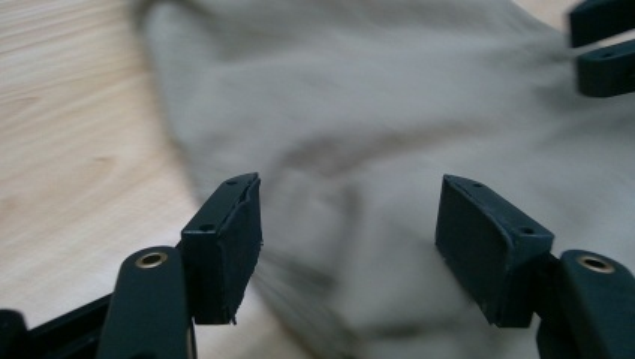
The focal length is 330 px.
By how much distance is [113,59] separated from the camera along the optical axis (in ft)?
0.666

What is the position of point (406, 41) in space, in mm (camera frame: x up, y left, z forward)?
(95, -61, 222)

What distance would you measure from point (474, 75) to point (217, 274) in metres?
0.202

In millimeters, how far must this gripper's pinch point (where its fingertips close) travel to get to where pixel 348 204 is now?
43

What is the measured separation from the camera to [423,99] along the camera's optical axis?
0.631ft

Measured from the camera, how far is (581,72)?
0.505ft

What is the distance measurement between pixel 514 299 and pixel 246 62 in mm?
189

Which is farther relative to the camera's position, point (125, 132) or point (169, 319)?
point (125, 132)

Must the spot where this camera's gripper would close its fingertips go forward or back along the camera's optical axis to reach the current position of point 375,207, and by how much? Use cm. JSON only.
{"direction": "forward", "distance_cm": 4.1}

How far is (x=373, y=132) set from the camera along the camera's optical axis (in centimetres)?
17.7

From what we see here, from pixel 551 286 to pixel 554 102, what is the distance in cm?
17.7

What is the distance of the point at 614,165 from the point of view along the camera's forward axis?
173 mm

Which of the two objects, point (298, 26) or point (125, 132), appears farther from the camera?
point (298, 26)

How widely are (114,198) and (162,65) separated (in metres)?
0.094

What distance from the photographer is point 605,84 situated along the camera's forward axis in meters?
0.149

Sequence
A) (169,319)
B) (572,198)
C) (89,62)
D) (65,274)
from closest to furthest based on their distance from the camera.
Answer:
(169,319) → (65,274) → (572,198) → (89,62)

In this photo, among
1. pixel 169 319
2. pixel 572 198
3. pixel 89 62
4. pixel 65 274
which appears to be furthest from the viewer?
pixel 89 62

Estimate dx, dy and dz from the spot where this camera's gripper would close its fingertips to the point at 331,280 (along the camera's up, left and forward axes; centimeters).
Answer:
(-3.5, 0.4, 2.4)

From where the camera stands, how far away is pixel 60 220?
0.479 ft

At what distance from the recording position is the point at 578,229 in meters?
0.149

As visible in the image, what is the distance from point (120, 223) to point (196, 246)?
100mm

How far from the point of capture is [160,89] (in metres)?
0.192

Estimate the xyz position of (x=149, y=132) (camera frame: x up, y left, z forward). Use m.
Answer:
(0.026, 0.091, 0.175)

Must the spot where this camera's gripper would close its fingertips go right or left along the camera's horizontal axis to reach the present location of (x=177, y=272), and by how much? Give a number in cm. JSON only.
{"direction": "left", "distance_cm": 3.7}

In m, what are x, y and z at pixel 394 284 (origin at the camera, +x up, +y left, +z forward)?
(-0.044, -0.032, 0.136)
